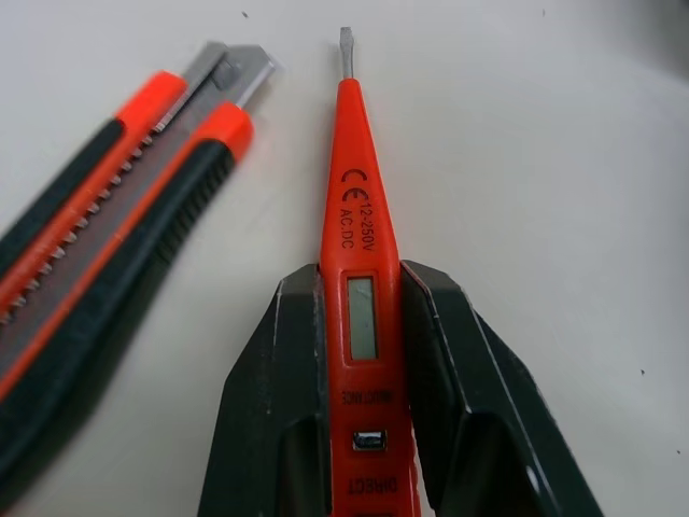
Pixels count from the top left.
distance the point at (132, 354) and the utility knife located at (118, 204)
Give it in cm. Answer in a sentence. My estimate is 3.8 cm.
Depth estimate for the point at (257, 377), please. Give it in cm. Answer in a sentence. The camera is 6.3 cm from the point at (257, 377).
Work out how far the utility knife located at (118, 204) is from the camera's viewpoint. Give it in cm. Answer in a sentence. The depth is 10.7 cm.
